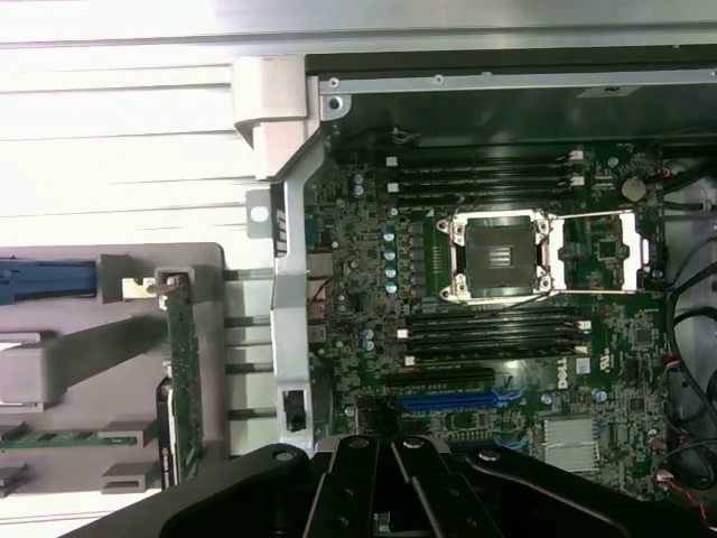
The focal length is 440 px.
Check the photo: how much farther is the spot at pixel <610, 141> than the spot at pixel <161, 418>?
[A] 7 cm
[B] 3 cm
-> A
How much more depth does the spot at pixel <709, 173> have than the spot at pixel <567, 122>?
[A] 15 cm
[B] 7 cm
-> B
Tell me the distance from the camera to the spot at pixel <457, 248>.
[A] 86 cm
[B] 56 cm
[C] 23 cm
[D] 36 cm
-> D
I want to know how far the spot at pixel <33, 30> is from the camera.
[A] 65 cm
[B] 36 cm
-> B
what is distance of the spot at pixel <108, 103> to the camera
[A] 74 cm
[B] 36 cm
-> B
